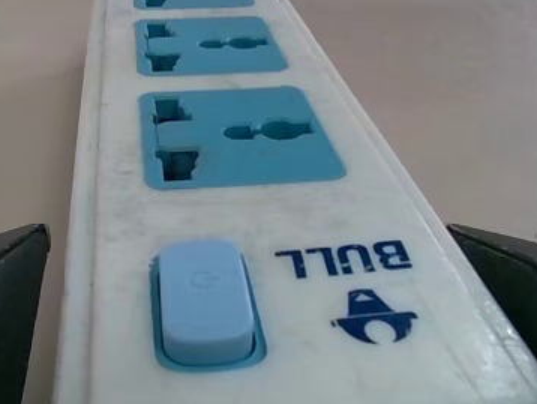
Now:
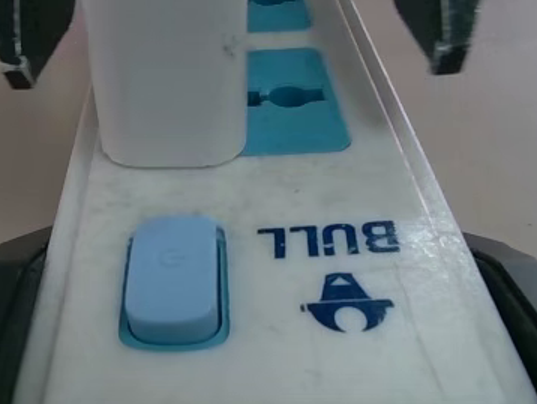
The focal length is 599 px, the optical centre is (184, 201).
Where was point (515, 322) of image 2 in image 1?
on the gripper
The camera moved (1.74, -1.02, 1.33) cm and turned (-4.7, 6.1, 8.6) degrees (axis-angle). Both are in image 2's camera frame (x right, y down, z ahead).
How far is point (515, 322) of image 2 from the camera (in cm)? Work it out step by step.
In image 1: it moves with the camera, so can't triangulate
Depth by eye ≈ 6.9 cm
